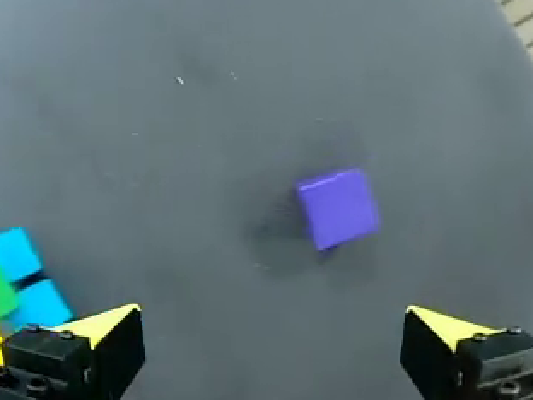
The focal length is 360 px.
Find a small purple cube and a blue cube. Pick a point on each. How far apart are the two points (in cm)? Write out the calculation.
Small purple cube: pixel (340, 205), depth ~ 15.5 cm
Blue cube: pixel (9, 250), depth ~ 17.1 cm
Gap across the image ~ 19.0 cm
Depth gap = 17.1 - 15.5 = 1.6 cm
Distance = sqrt(gap across the image**2 + depth gap**2) = sqrt(19.0**2 + 1.6**2) = 19.1 cm
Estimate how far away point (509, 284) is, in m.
0.184
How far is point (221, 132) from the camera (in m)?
0.186
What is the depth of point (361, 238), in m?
0.185
